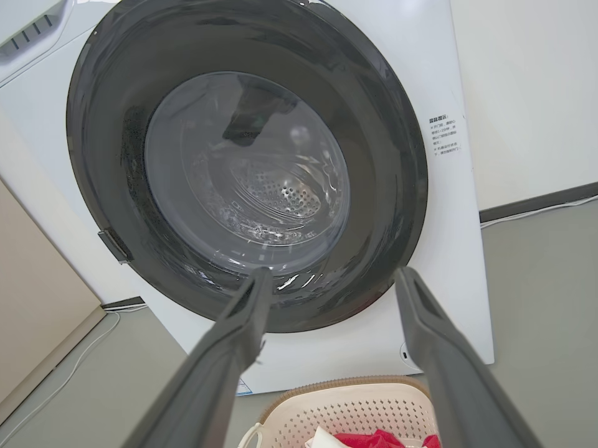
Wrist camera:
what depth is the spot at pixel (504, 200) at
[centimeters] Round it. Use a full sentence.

The spot at pixel (504, 200) is at a depth of 82 cm.

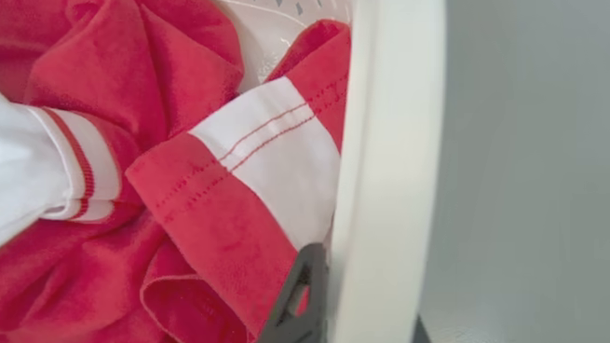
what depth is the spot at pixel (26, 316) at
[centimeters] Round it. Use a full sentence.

The spot at pixel (26, 316) is at a depth of 15 cm.

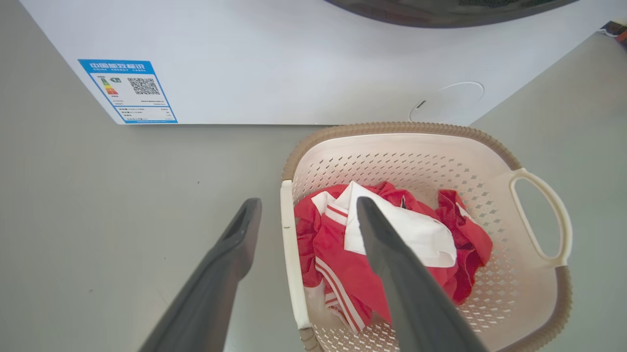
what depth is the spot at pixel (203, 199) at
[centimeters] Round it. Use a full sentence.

The spot at pixel (203, 199) is at a depth of 35 cm.

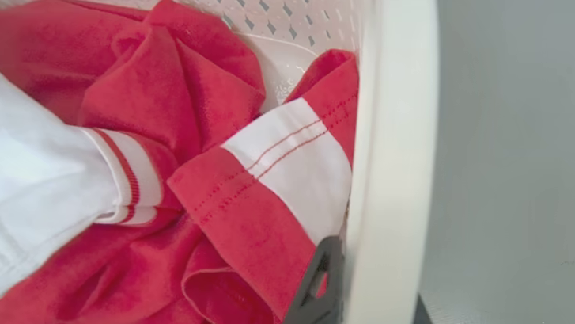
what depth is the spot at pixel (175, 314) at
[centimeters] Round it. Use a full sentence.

The spot at pixel (175, 314) is at a depth of 16 cm.

